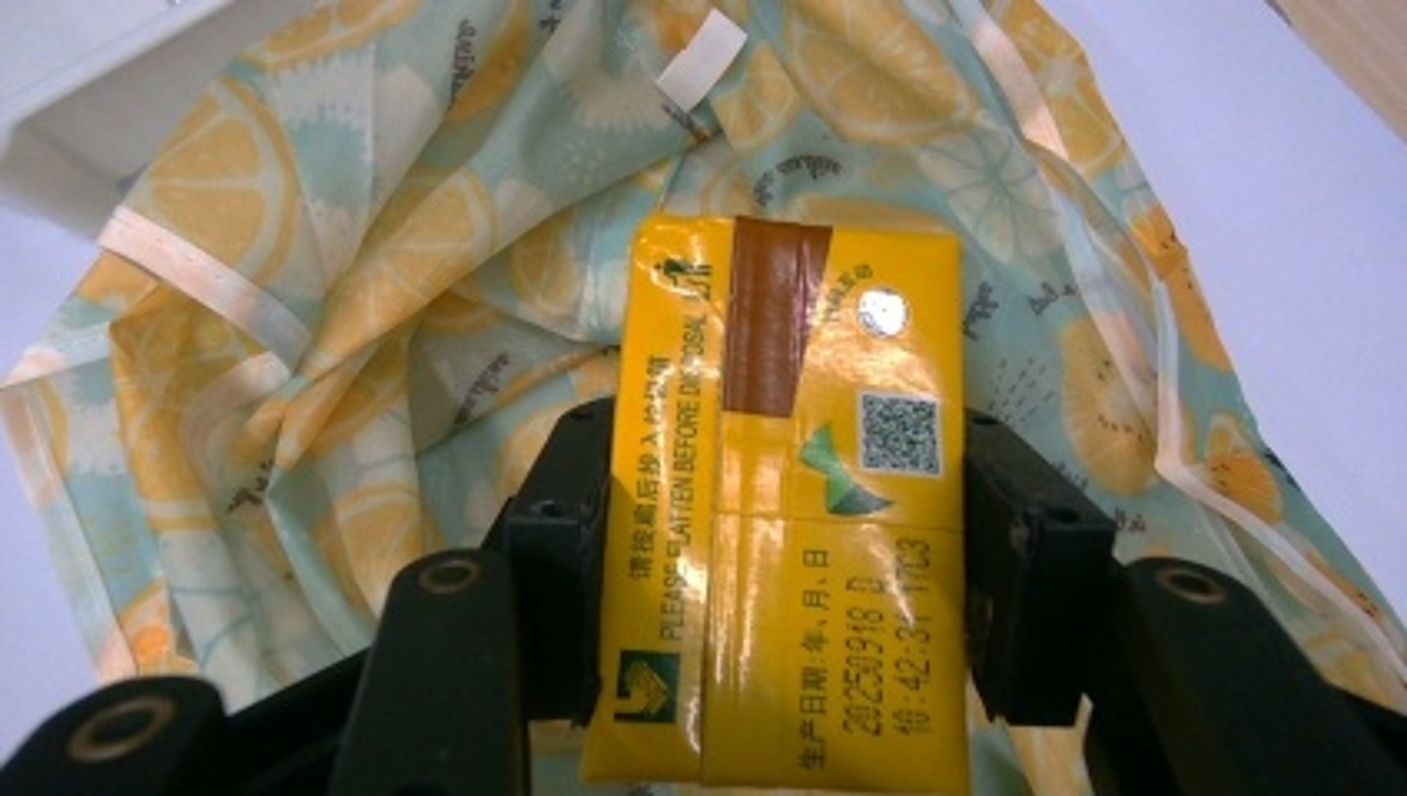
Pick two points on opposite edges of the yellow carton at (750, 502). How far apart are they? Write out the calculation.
Actual span ≈ 3.9 cm
Endpoints: (612, 497), (960, 511)
Apparent span = √((960 − 612)² + (511 − 497)²) = 348 px
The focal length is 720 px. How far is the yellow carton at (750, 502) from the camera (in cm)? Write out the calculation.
Depth = focal length × actual span / apparent span = 720 × 3.9 / 348 = 8.1 cm
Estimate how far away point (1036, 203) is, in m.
0.17
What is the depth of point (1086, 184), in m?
0.18
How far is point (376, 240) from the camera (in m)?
0.14
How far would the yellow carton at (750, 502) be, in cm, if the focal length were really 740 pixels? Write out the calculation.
Depth = focal length × actual span / apparent span = 740 × 3.9 / 348 = 8.3 cm
